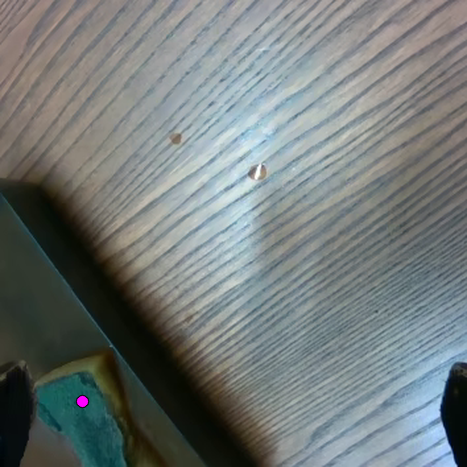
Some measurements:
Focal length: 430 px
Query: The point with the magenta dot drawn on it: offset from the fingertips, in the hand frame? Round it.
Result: The move is 4 inches to the left, 5 inches down and 4 inches forward.
